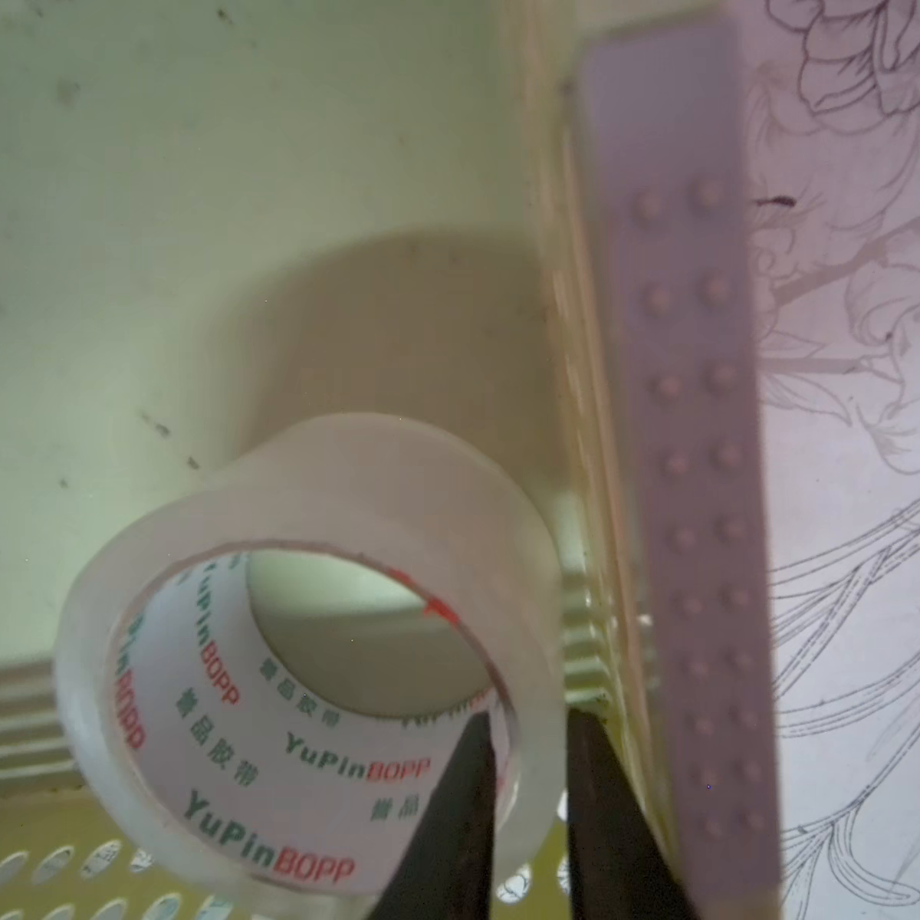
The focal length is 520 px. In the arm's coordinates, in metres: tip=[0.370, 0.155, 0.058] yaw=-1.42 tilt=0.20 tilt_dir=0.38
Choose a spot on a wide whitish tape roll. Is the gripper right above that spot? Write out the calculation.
Wide whitish tape roll: pixel (267, 790)
Going straight down, the gripper lands at: (544, 601)
Offset right in the image ≈ -0.066 m
Offset up in the image ≈ -0.033 m
Image right, in the arm's axes = (cos(yaw), sin(yaw)) = (cos(-1.42), sin(-1.42)) = (0.150, -0.989)
Image up, in the arm's axes = (-sin(yaw), cos(yaw)) = (0.989, 0.150)
Move = offset right * image right + offset up * image up = -0.066 * (0.150, -0.989) + (-0.033) * (0.989, 0.150) = (-0.043, 0.060) m
Target = tip + move = (0.370, 0.155) + (-0.043, 0.060) = (0.327, 0.215) m
Length of the move = sqrt((-0.043)^2 + 0.060^2) = 0.074 m
Lined up (within 0.02 m)? 0.074 >= 0.02, so no
